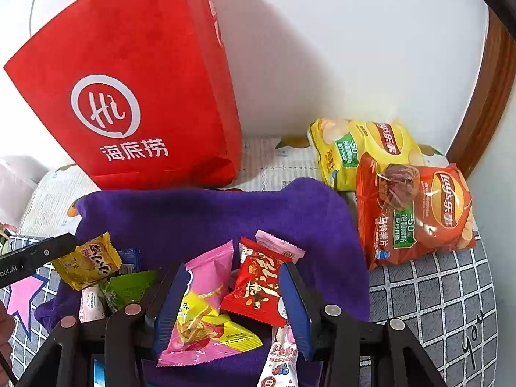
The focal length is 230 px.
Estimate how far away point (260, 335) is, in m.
0.18
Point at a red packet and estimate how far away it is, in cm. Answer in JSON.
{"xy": [256, 295], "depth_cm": 16.9}
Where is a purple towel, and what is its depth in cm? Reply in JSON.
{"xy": [172, 226], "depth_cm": 26.4}
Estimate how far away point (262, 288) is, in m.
0.17
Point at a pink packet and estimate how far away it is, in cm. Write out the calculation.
Location: (266, 239)
Edge pixels: (256, 233), (301, 257)
Apparent size = √((301 - 256)² + (257 - 233)²) = 51 px
True size ≈ 5.3 cm
Distance = focal length × true size / apparent size = 230 × 5.3 / 51 = 23.9 cm
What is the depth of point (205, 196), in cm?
25.5
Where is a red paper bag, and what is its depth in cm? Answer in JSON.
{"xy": [125, 76], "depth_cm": 15.6}
